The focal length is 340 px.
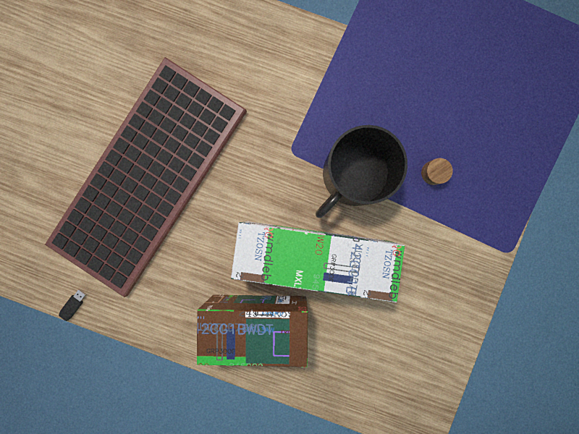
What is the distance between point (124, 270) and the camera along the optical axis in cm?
45.1

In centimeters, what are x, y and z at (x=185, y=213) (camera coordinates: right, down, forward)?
(-14.3, -0.5, 46.6)

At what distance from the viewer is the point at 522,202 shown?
45.5 centimetres

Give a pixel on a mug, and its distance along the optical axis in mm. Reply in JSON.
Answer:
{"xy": [363, 168], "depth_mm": 456}

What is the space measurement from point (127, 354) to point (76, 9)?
1066 millimetres

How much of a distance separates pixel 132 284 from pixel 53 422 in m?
1.125

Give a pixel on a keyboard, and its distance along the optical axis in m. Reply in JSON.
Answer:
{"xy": [145, 177], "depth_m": 0.450}

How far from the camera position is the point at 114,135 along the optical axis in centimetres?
45.4

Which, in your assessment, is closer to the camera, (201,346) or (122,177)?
(201,346)

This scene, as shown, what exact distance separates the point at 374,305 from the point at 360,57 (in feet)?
1.107

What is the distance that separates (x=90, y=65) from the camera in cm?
46.8

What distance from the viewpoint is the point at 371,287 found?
388 mm

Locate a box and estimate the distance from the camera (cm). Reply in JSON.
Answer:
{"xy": [252, 330], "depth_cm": 38.8}

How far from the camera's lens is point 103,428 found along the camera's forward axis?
1.170 meters

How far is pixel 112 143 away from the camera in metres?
0.453

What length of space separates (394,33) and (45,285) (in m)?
0.590

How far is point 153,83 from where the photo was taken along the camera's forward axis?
452 mm

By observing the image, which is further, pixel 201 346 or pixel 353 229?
pixel 353 229

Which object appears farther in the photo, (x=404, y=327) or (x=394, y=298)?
(x=404, y=327)

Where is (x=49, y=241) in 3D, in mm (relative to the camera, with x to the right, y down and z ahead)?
(-323, 33, 456)
